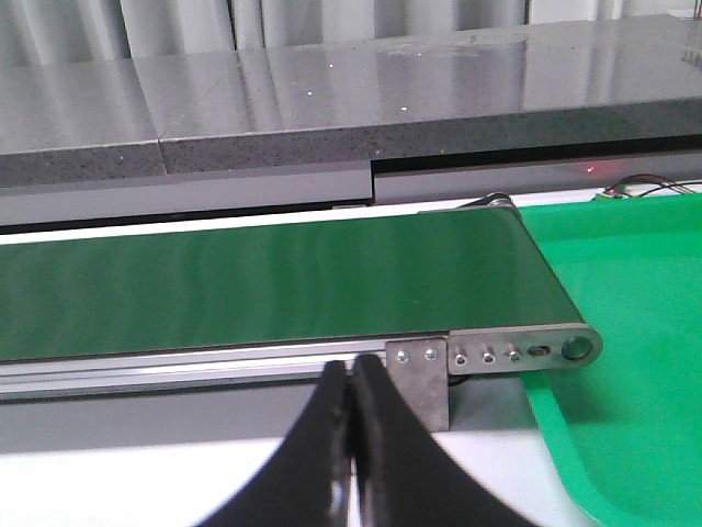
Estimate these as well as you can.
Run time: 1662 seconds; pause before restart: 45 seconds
How far are the gripper fingertips from the green tray at x=624, y=328? Give it in meters. 0.333
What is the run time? 1662 seconds
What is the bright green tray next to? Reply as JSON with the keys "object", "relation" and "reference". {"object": "bright green tray", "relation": "next to", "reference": "conveyor belt"}
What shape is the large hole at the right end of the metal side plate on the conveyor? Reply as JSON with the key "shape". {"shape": "round"}
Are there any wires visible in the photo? Yes, some thin wires are visible near the upper right.
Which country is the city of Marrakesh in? Marrakesh is in Morocco.
